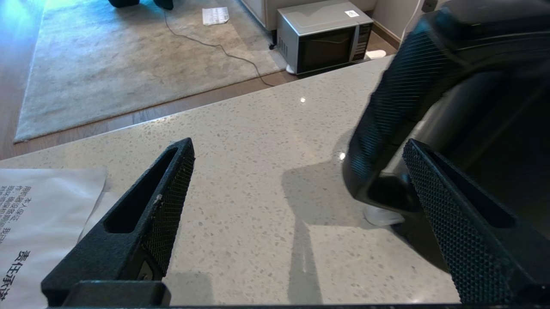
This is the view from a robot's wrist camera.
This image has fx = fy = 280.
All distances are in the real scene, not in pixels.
direct distance the spot at pixel 503,274–the spot at pixel 8,111: 2.174 m
the spot at pixel 307,22 distance to camera: 1.486 m
estimated depth of the spot at pixel 106,201: 0.261 m
